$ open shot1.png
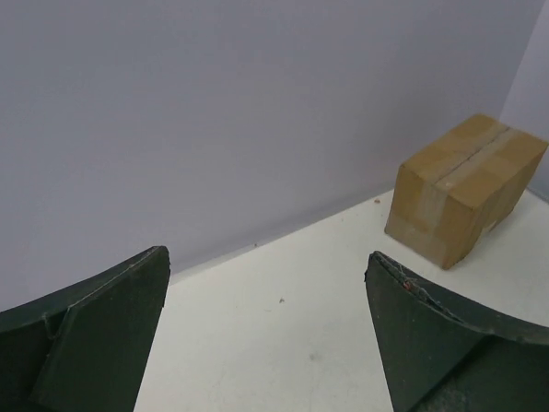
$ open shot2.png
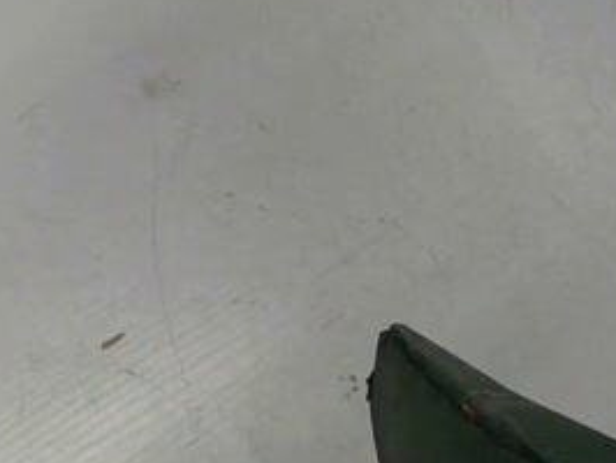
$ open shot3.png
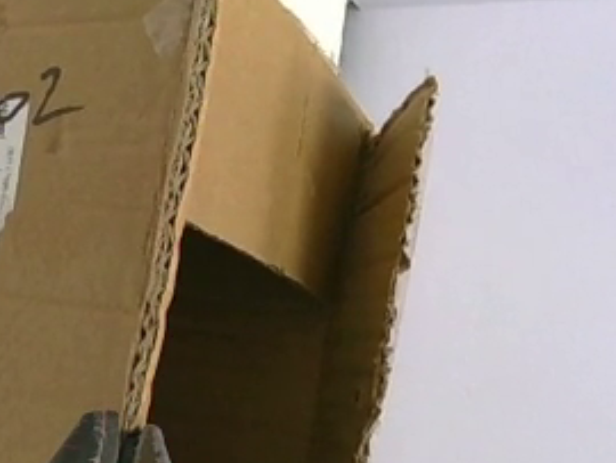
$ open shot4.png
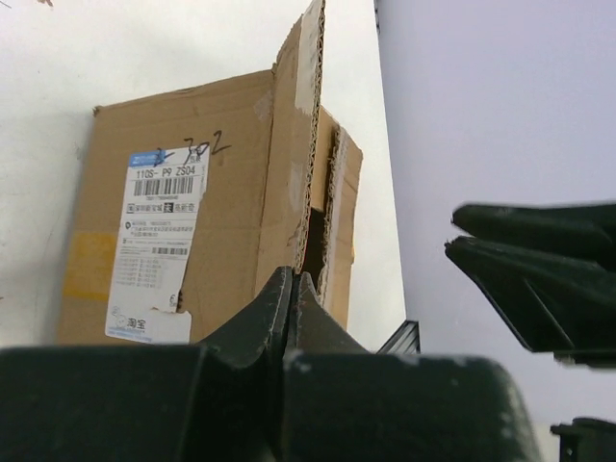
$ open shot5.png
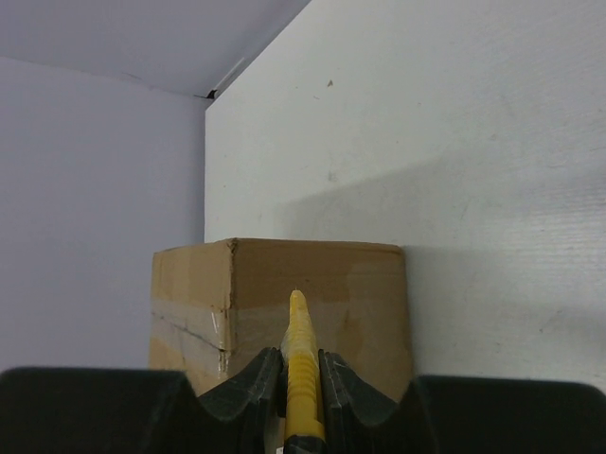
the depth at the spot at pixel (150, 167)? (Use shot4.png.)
approx. 0.265 m

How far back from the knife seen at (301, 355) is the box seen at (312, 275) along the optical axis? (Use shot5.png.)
approx. 0.163 m

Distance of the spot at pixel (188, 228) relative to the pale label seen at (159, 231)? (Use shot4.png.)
approx. 0.025 m

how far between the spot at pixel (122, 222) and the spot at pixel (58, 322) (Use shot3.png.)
approx. 0.030 m

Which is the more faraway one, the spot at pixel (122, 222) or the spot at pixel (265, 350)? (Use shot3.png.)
the spot at pixel (265, 350)

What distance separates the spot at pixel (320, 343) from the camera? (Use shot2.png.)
approx. 0.431 m

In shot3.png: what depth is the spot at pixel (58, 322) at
approx. 0.213 m

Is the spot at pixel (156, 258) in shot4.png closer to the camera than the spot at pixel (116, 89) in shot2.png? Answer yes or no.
yes

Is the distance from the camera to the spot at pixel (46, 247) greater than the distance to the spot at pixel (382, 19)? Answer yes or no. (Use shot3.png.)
no

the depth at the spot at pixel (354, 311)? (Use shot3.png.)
approx. 0.340 m

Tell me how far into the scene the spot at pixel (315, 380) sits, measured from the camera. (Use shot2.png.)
approx. 0.426 m

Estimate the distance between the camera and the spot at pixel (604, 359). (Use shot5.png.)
approx. 0.218 m

